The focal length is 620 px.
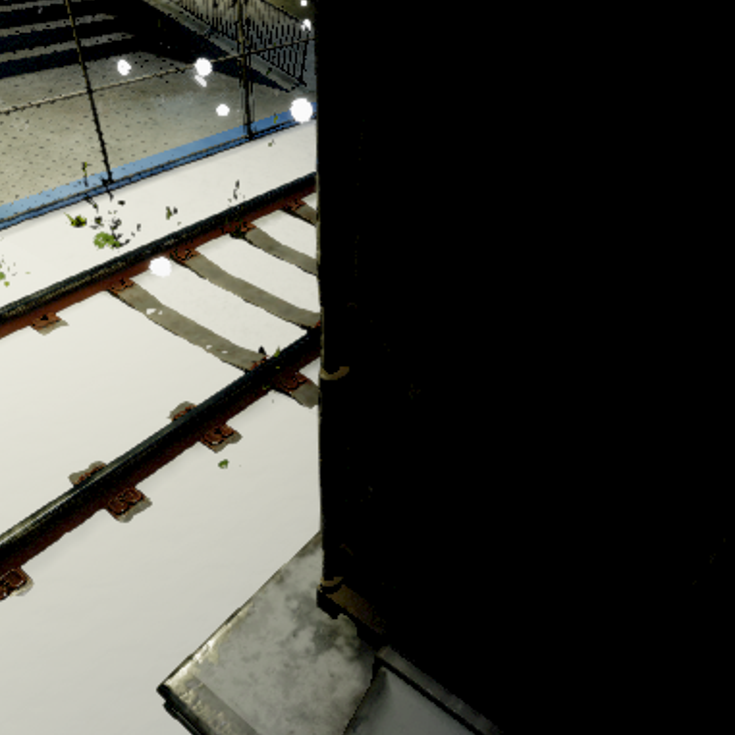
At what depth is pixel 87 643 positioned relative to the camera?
3.00 m

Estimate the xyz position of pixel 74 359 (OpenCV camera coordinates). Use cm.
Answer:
(-229, -4, 480)

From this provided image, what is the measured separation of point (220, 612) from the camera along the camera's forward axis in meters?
3.17

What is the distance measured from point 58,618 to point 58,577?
0.85ft

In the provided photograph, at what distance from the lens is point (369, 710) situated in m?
1.30

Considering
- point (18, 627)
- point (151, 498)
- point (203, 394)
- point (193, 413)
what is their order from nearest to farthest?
point (18, 627)
point (151, 498)
point (193, 413)
point (203, 394)

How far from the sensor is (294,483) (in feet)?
12.8

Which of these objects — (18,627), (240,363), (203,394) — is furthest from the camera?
(240,363)

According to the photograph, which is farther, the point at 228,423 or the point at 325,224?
the point at 228,423

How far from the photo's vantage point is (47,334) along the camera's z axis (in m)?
5.05

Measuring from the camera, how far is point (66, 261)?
627 cm

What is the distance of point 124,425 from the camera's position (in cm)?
425

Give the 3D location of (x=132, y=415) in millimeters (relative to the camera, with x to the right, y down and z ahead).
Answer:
(-1672, 359, 4333)

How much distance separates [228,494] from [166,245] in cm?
315

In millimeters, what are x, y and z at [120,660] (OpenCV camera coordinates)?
(-1239, 1473, 2928)

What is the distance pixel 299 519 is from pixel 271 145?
6.14 metres

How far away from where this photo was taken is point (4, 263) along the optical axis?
19.1ft

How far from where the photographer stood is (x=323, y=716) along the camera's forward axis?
4.71 feet

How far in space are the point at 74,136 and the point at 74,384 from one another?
5.85 meters

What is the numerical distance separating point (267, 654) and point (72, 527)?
2.49m

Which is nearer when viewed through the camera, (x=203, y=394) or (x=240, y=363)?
(x=203, y=394)

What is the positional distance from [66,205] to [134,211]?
0.78m
